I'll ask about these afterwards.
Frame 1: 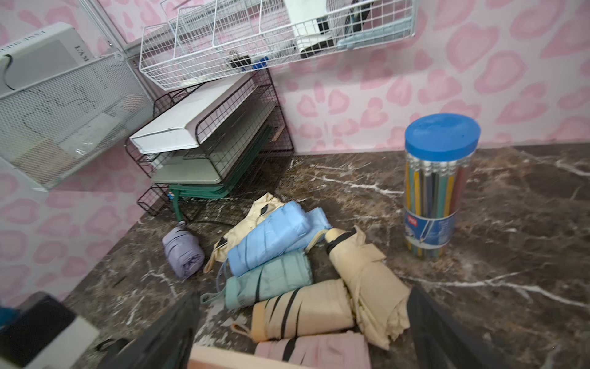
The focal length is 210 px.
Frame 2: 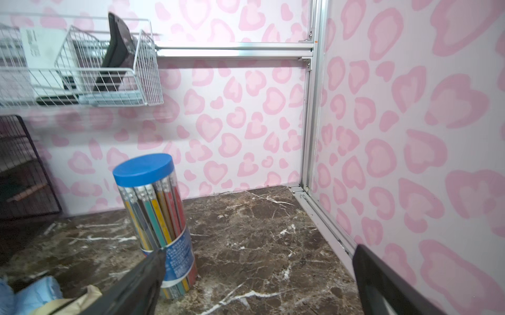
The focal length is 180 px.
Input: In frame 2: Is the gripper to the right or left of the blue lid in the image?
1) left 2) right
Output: 2)
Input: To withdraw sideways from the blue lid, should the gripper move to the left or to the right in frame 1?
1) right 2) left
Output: 2)
